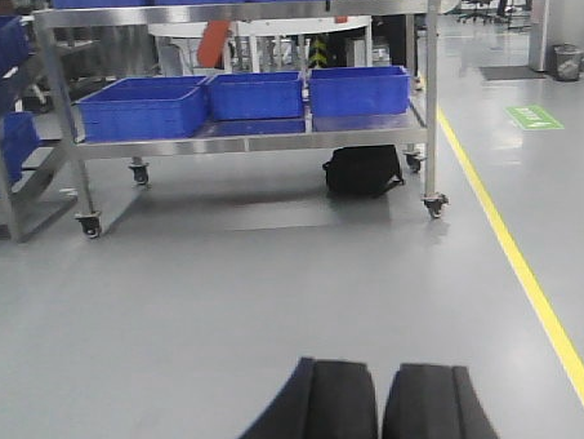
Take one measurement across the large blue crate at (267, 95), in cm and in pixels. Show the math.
True size ≈ 39.0 cm
Edges: (211, 98), (301, 94)
Size in pixels = √((301 - 211)² + (98 - 94)²) = 90 px
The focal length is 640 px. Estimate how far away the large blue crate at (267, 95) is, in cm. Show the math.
Distance = focal length · true size / size in pixels = 640 · 39.0 / 90 = 277.3 cm
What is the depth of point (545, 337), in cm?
181.7
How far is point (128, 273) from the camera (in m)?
2.26
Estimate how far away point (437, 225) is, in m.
2.58
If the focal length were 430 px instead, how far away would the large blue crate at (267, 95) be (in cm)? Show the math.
Distance = focal length · true size / size in pixels = 430 · 39.0 / 90 = 186.3 cm
